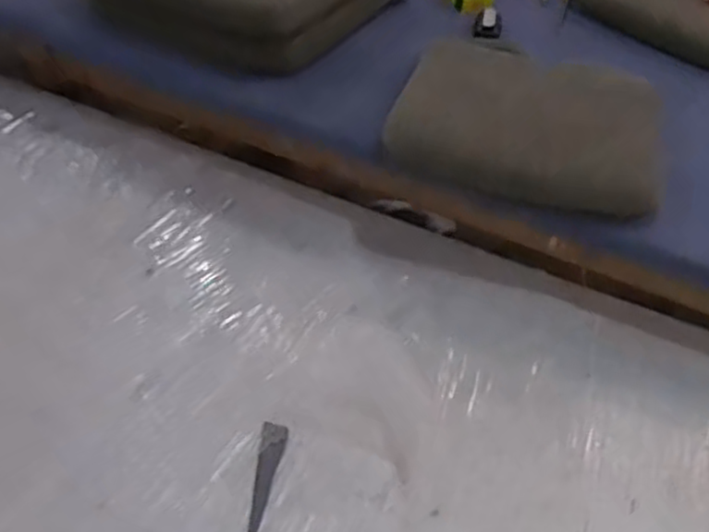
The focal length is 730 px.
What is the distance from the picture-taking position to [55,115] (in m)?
1.449

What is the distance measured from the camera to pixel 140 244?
1.208m

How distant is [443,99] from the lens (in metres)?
1.270

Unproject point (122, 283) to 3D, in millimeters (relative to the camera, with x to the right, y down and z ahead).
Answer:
(-336, 29, 1147)

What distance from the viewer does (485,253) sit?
126.0cm

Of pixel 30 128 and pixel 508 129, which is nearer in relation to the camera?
pixel 508 129

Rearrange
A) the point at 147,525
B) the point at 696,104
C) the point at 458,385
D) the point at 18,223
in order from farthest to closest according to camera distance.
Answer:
the point at 696,104 → the point at 18,223 → the point at 458,385 → the point at 147,525

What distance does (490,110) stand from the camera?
4.089ft

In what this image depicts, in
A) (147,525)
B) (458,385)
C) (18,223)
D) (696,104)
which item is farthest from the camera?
(696,104)

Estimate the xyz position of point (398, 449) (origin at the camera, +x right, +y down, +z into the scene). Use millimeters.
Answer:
(58, 238, 936)

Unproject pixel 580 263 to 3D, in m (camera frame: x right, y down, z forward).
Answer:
(0.379, -0.005, 1.190)

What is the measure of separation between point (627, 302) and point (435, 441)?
0.450 m

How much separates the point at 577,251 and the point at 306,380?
0.500 meters

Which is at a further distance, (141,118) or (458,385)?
(141,118)

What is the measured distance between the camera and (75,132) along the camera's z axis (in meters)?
1.424

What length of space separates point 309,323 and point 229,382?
14.9 centimetres

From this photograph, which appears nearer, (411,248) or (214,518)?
(214,518)

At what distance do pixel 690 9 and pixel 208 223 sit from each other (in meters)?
1.129

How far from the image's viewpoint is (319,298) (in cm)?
113.5

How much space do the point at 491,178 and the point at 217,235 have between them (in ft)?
1.476

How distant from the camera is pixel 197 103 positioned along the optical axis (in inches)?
56.04

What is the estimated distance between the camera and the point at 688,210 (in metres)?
1.135

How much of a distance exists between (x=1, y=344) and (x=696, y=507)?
37.44 inches
